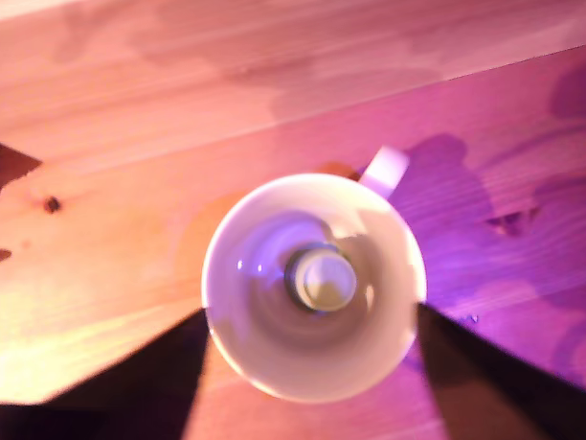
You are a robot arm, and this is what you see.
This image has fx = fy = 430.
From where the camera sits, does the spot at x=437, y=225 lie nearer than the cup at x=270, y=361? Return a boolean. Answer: False
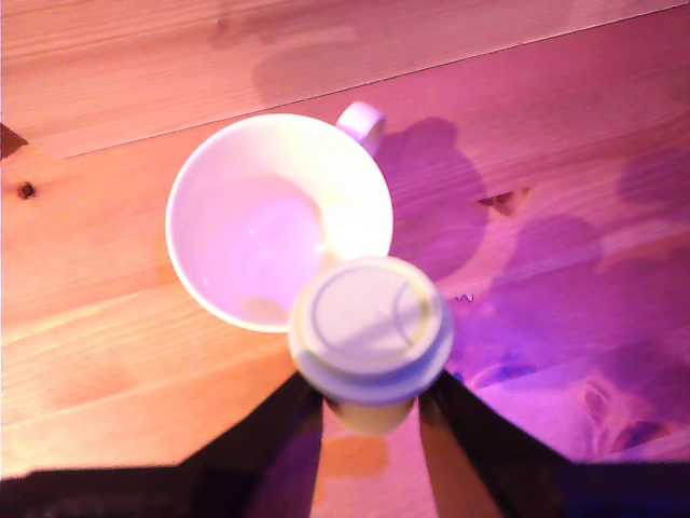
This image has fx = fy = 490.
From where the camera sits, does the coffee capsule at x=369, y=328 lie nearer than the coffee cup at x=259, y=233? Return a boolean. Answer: True
